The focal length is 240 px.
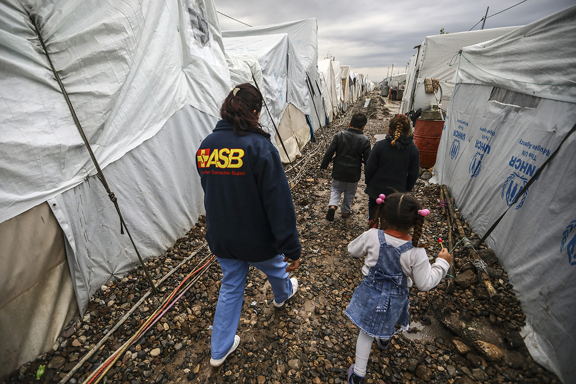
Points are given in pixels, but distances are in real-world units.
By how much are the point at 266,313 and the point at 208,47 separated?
4452 mm

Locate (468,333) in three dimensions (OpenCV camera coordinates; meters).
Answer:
(1.77, 1.39, 2.38)

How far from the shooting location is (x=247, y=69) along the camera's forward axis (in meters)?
5.27

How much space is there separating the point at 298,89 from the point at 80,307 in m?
8.45

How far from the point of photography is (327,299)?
115 inches

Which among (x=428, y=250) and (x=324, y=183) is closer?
(x=428, y=250)

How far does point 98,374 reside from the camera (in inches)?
80.3

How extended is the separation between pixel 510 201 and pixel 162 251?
178 inches

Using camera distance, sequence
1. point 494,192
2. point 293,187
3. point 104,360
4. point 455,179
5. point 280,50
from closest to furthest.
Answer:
1. point 104,360
2. point 494,192
3. point 455,179
4. point 293,187
5. point 280,50

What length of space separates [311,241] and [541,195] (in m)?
2.79

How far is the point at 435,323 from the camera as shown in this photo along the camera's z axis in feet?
8.50

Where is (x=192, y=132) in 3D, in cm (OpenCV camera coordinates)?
(-151, -93, 382)

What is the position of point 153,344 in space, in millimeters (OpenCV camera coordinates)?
(-1304, 1484, 2352)

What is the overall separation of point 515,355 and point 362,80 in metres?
45.4

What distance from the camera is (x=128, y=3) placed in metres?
2.71

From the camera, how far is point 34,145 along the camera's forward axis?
2.05 m

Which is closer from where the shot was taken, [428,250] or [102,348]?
[102,348]

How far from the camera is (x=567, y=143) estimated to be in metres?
2.27

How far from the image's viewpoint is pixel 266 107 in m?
6.09

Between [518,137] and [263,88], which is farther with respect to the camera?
[263,88]

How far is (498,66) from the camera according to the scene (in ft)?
12.1

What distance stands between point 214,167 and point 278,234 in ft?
2.19

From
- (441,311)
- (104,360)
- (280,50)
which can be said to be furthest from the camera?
(280,50)
